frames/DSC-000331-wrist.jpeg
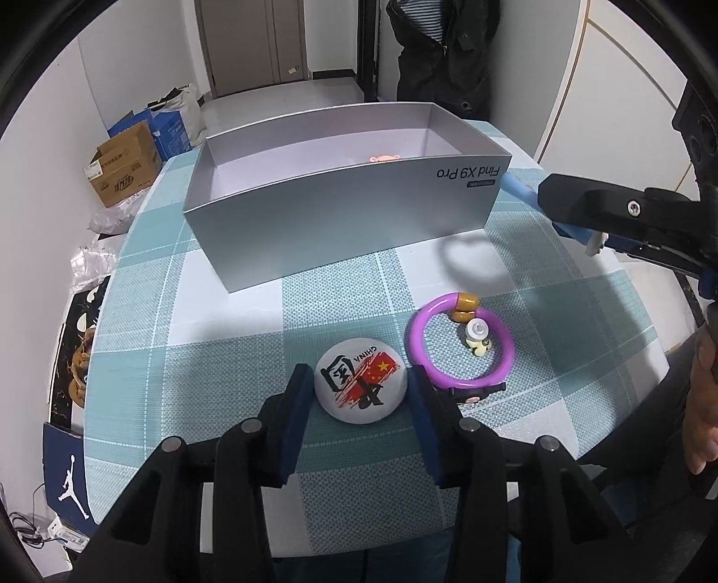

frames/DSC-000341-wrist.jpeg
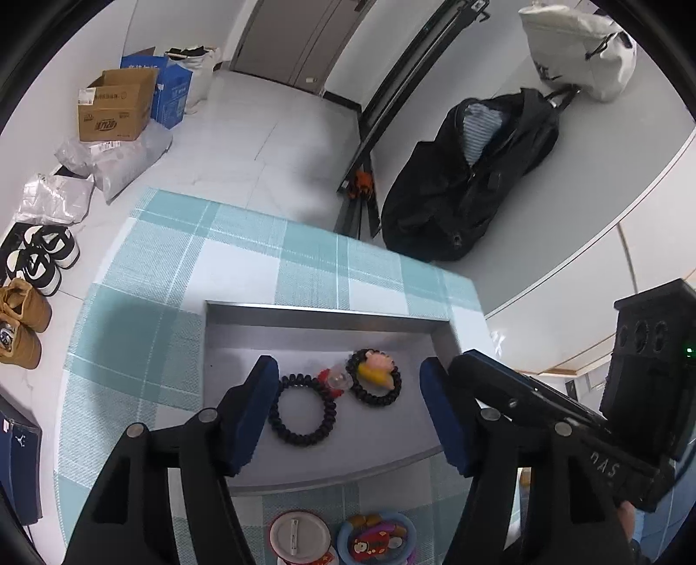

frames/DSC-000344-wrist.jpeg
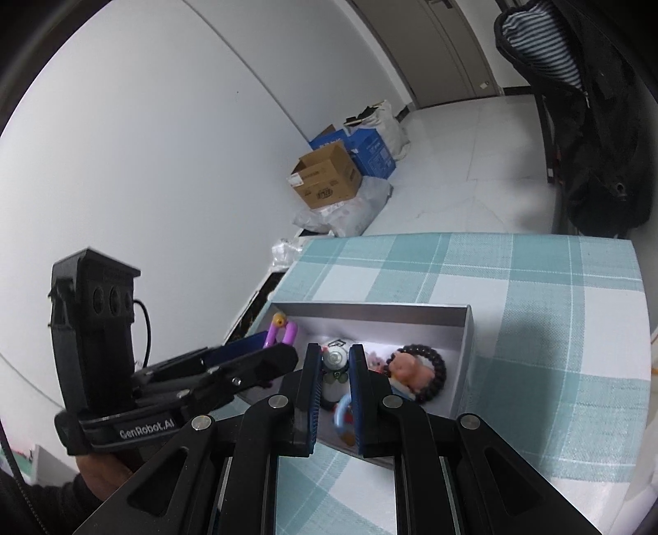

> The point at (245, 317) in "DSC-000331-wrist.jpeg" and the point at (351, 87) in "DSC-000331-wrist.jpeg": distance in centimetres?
217.6
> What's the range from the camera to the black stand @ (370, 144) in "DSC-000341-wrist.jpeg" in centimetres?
92.6
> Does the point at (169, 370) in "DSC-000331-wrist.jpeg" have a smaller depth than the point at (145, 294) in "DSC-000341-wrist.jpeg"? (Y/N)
Y
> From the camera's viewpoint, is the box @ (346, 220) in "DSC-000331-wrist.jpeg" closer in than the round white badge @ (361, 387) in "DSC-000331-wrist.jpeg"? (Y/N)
N
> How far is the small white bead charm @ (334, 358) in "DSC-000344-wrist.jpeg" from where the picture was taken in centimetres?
11.9
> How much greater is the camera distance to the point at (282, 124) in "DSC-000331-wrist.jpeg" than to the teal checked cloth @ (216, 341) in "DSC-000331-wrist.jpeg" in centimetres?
2.6
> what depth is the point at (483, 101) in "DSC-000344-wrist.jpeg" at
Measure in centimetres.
140.2
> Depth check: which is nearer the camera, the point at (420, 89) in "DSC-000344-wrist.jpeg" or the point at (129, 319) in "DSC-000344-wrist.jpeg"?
point at (129, 319) in "DSC-000344-wrist.jpeg"
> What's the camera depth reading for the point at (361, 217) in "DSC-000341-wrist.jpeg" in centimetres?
102.8
